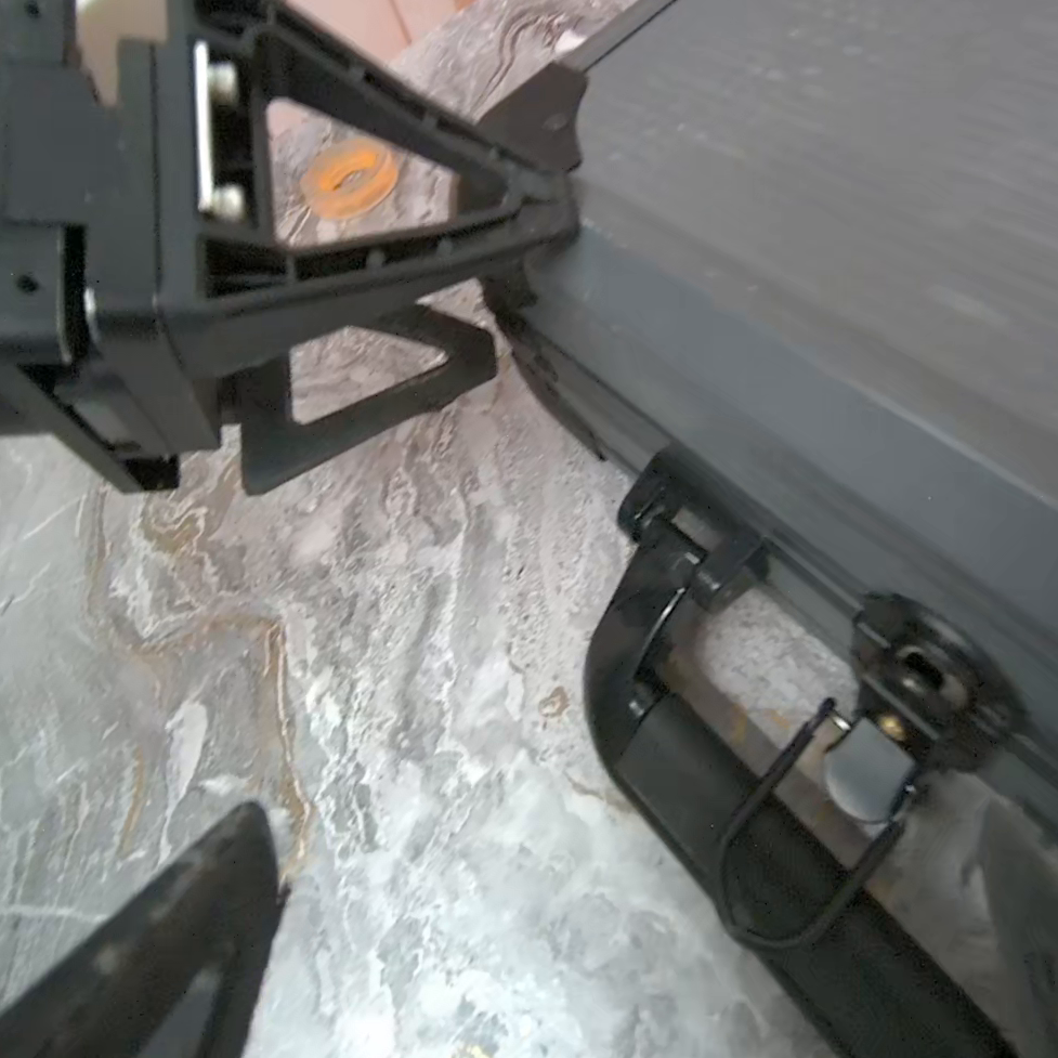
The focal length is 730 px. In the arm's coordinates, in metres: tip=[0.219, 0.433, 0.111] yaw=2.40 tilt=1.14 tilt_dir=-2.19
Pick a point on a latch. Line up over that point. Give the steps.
Latch: pixel (922, 678)
Going straight down, the gripper lands at: (727, 919)
Gap right in the image ≈ 0.045 m
Gap up in the image ≈ 0.031 m
Image right, in the arm's axes = (cos(yaw), sin(yaw)) = (cos(2.40), sin(2.40)) = (-0.737, 0.675)
Image up, in the arm's axes = (-sin(yaw), cos(yaw)) = (-0.675, -0.737)
Move = gap right × image right + gap up × image up = 0.045 × (-0.737, 0.675) + 0.031 × (-0.675, -0.737) = (-0.054, 0.008) m
Target = tip + move = (0.219, 0.433) + (-0.054, 0.008) = (0.165, 0.441) m
Length of the move = √((-0.054)² + 0.008²) = 0.055 m
Already lined up (within 0.02 m)? 0.055 ≥ 0.02, so no
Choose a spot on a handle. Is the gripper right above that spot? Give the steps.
Handle: pixel (765, 860)
Going straight down, the gripper lands at: (727, 919)
Gap right in the image ≈ 0.009 m
Gap up in the image ≈ 0.010 m
Image right, in the arm's axes = (cos(yaw), sin(yaw)) = (cos(2.40), sin(2.40)) = (-0.737, 0.675)
Image up, in the arm's axes = (-sin(yaw), cos(yaw)) = (-0.675, -0.737)
Move = gap right × image right + gap up × image up = 0.009 × (-0.737, 0.675) + 0.010 × (-0.675, -0.737) = (-0.013, -0.001) m
Target = tip + move = (0.219, 0.433) + (-0.013, -0.001) = (0.206, 0.432) m
Length of the move = √((-0.013)² + (-0.001)²) = 0.013 m
Lined up (within 0.02 m)? 0.013 < 0.02, so yes
